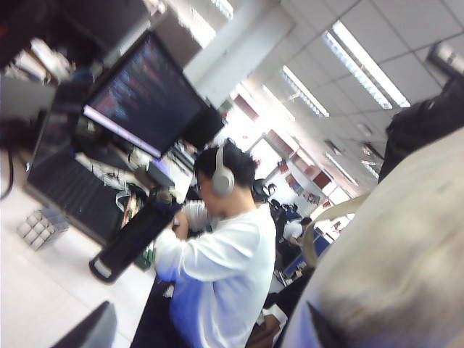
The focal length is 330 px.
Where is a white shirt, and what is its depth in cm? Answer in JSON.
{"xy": [221, 268], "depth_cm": 99.9}
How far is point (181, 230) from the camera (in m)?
1.323
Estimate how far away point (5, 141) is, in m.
0.834
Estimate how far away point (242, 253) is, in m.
1.026
